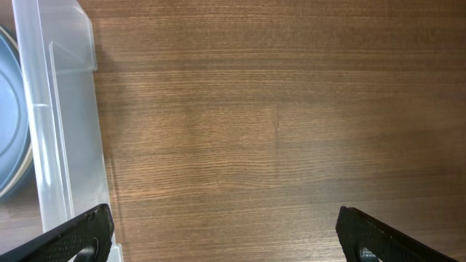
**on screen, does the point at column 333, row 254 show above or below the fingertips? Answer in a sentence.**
In the 2D image, the point at column 333, row 254 is below the fingertips.

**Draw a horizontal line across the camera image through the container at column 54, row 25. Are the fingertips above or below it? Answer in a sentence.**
The fingertips appear below the container at column 54, row 25 in the camera image.

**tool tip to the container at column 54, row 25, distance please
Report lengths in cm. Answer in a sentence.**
Distance from the claw tips to the container at column 54, row 25 is estimated at 17.9 cm.

